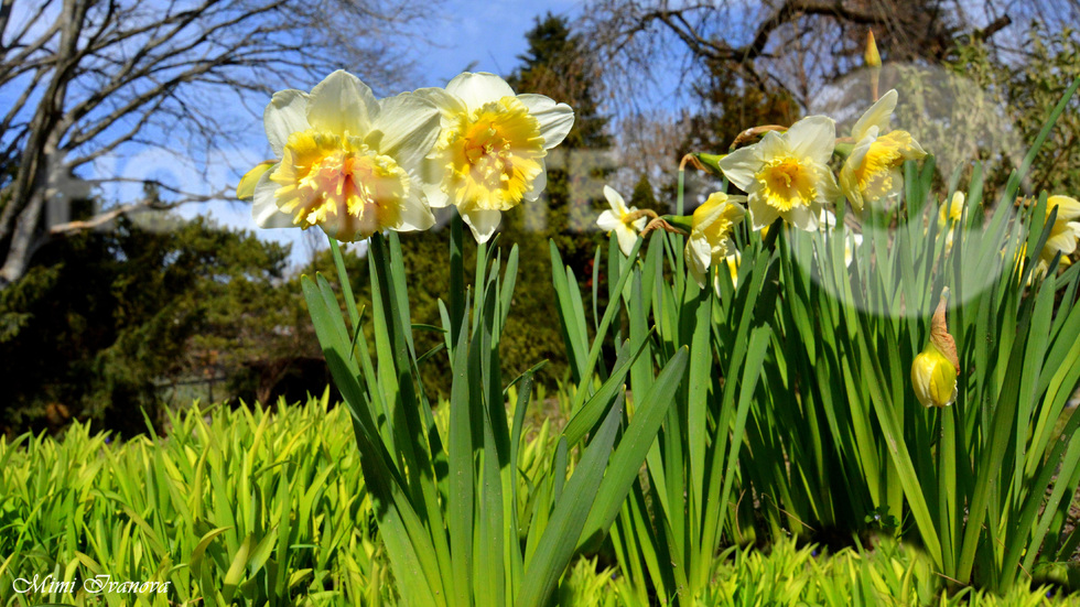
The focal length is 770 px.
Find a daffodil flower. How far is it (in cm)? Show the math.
Position in the image: (345, 161)
Edge pixels: (241, 181), (433, 141)
Apparent span = sqrt((433 - 241)^2 + (181 - 141)^2) = 196 px
True span: about 9.6 cm
Distance = focal length * true span / apparent span = 770 * 9.6 / 196 = 37.7 cm
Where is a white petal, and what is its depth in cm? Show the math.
Position in the image: (406, 129)
Edge pixels: (395, 160), (417, 95)
Apparent span = sqrt((417 - 395)^2 + (160 - 95)^2) = 69 px
True span: about 3.5 cm
Distance = focal length * true span / apparent span = 770 * 3.5 / 69 = 39.1 cm
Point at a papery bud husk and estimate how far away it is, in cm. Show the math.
Position in the image: (943, 336)
Edge pixels: (938, 303), (957, 374)
Apparent span = sqrt((957 - 938)^2 + (374 - 303)^2) = 73 px
True span: about 4.5 cm
Distance = focal length * true span / apparent span = 770 * 4.5 / 73 = 47.5 cm
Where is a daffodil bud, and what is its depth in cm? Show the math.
Position in the image: (937, 366)
Edge pixels: (933, 405), (942, 299)
Apparent span = sqrt((942 - 933)^2 + (405 - 299)^2) = 106 px
True span: about 6.6 cm
Distance = focal length * true span / apparent span = 770 * 6.6 / 106 = 47.9 cm
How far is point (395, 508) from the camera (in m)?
0.467
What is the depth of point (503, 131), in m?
0.401
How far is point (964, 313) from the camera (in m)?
0.587
